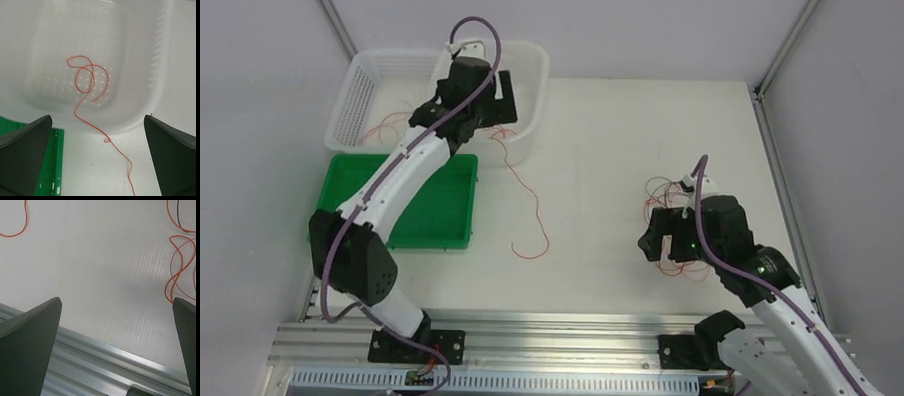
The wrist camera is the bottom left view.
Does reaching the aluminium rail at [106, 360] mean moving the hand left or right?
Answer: left
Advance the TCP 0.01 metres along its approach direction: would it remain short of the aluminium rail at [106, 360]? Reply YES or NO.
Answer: YES
